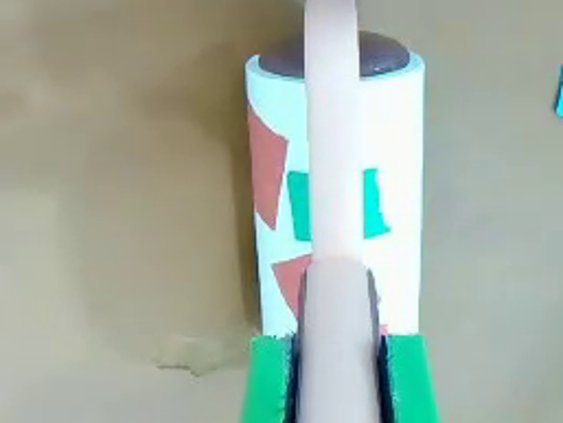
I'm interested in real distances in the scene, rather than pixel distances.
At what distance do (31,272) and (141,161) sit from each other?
0.04 m

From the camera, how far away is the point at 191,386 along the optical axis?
25.3 centimetres

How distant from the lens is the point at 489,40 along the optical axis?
267mm

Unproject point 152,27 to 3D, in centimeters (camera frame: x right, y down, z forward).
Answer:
(-3.5, -4.9, 20.8)

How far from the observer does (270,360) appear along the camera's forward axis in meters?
0.14

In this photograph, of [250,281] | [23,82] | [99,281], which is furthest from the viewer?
[250,281]

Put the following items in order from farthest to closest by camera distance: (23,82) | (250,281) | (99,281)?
1. (250,281)
2. (99,281)
3. (23,82)

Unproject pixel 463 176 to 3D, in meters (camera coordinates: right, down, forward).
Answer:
(0.066, -0.012, 0.282)

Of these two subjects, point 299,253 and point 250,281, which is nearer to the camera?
point 299,253

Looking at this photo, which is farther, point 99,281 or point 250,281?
point 250,281

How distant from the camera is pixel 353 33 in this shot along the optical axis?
174mm

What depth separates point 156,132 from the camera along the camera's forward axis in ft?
0.72

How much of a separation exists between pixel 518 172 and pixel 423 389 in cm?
18.3

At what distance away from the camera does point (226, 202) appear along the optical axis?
237 millimetres

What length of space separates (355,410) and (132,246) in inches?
4.53

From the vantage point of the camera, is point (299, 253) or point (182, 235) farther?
point (182, 235)

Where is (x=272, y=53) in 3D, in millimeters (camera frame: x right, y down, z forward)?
(-2, -41, 203)

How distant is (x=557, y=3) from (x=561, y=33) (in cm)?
1.3

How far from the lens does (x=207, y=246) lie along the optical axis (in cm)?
23.9

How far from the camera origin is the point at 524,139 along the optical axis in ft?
0.96

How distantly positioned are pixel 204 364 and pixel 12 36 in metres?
0.12

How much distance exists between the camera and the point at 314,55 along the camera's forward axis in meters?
0.17

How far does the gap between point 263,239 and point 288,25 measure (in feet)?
0.21
